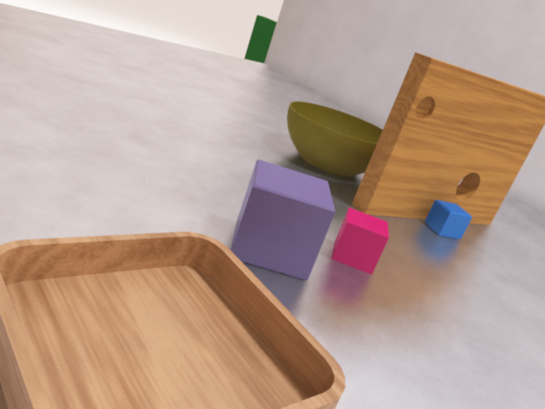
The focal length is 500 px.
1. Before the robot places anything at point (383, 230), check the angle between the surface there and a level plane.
0 degrees
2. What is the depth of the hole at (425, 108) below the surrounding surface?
0.004 m
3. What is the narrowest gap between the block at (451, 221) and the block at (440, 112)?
0.007 m
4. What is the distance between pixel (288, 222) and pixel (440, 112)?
0.207 m
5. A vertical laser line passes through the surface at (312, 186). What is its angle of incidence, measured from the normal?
0 degrees
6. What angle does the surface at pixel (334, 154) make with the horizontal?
62 degrees
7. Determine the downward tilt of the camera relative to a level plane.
22 degrees
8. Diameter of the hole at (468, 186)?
0.030 m
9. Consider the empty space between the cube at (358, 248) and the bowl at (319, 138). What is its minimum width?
0.140 m
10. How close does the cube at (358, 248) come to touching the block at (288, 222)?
0.019 m
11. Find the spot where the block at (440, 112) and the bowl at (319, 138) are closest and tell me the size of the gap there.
0.038 m
